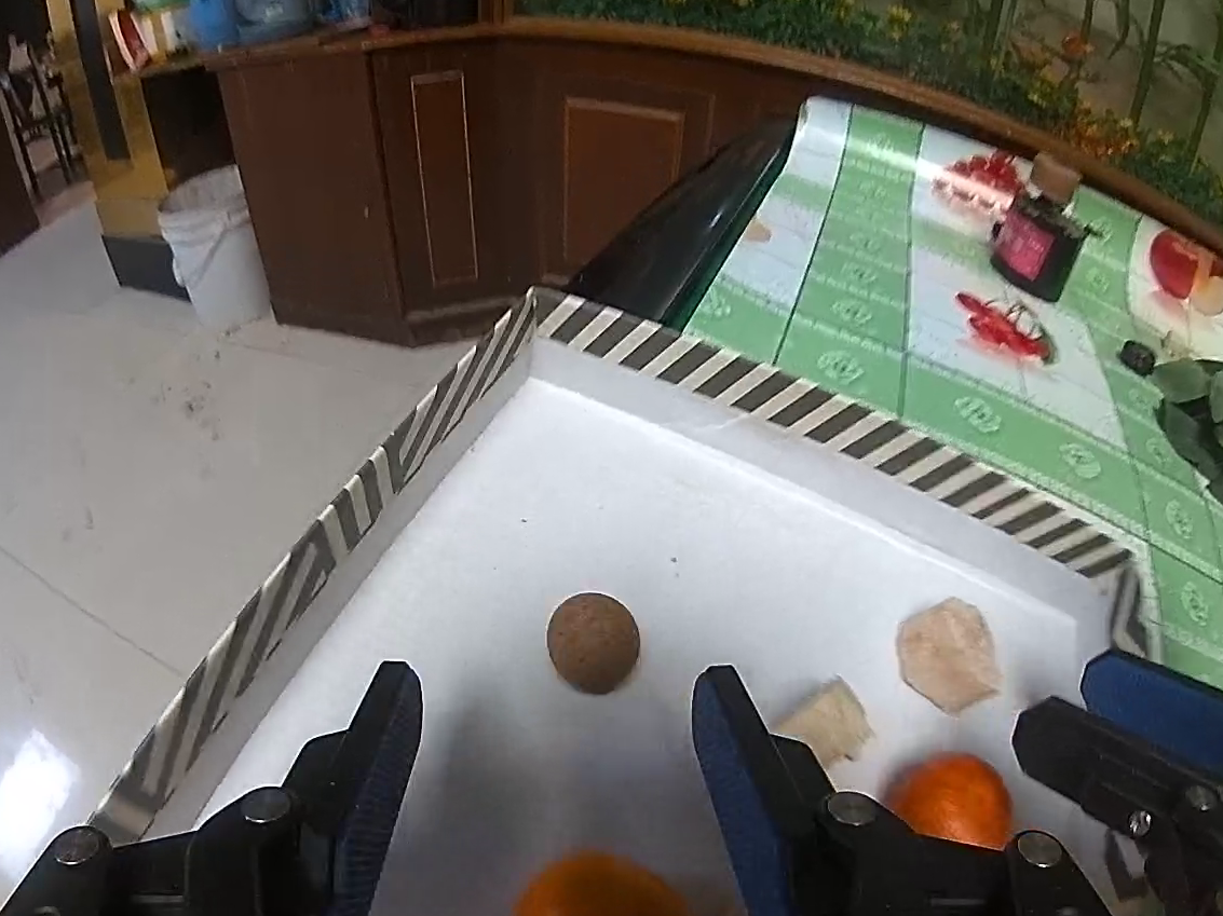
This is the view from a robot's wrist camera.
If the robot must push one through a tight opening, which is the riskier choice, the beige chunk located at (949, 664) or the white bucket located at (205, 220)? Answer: the white bucket
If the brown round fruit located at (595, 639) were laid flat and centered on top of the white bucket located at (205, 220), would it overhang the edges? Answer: no
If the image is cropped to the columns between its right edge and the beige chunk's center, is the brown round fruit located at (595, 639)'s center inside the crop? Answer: no
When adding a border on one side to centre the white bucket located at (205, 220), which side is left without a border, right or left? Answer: right
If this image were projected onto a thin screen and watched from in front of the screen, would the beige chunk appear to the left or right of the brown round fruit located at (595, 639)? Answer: right
